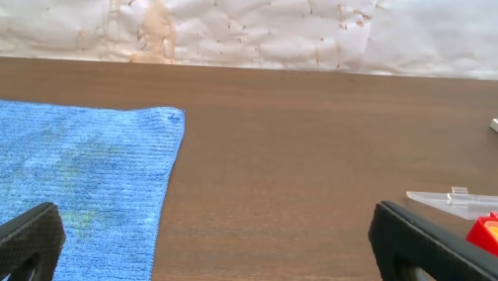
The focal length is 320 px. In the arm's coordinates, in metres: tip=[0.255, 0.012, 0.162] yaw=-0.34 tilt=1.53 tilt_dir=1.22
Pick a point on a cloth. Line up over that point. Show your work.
Cloth: at (84, 158)
Spot straight below the gripper: below the picture
Gap right in the picture ≈ -0.152 m
Gap up in the picture ≈ 0.221 m
Picture right, in the arm's axes = (cos(yaw), sin(yaw)) = (cos(-0.34), sin(-0.34)) = (0.943, -0.333)
Picture up, in the arm's axes = (-sin(yaw), cos(yaw)) = (0.333, 0.943)
Move = gap right · picture right + gap up · picture up = -0.152 · (0.943, -0.333) + 0.221 · (0.333, 0.943) = (-0.070, 0.259) m
Target = tip + move = (0.255, 0.012) + (-0.070, 0.259) = (0.185, 0.271) m
Distance to move = √((-0.070)² + 0.259²) = 0.268 m
Already lined up (within 0.02 m)? 0.268 ≥ 0.02, so no
